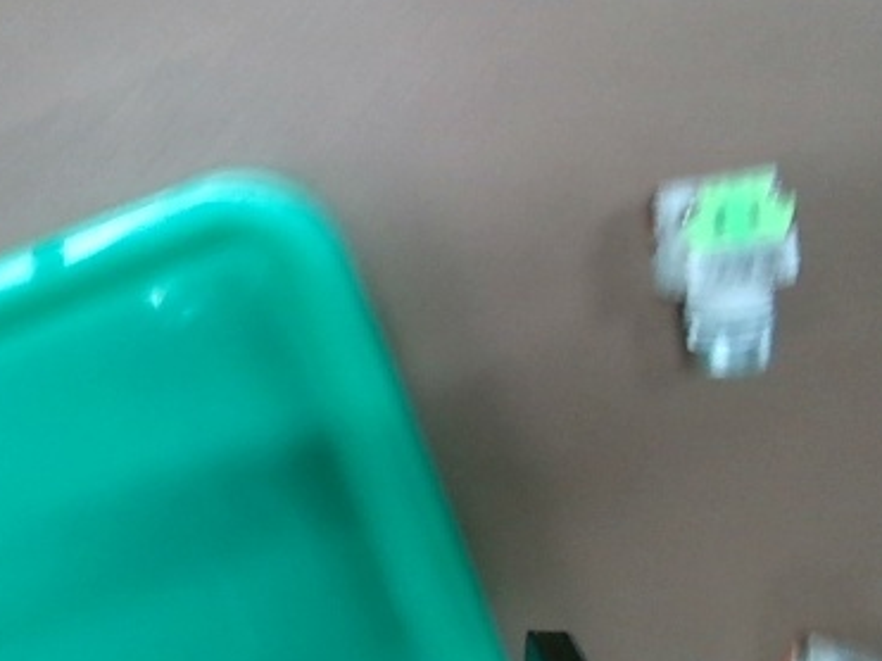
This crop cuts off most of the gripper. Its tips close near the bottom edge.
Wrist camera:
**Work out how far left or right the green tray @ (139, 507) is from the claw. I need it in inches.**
2.1 inches to the left.

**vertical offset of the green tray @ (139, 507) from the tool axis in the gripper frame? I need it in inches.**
It's 1.0 inches down in the gripper's frame.

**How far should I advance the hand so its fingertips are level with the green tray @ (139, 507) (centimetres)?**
About 16.4 centimetres, forward only.

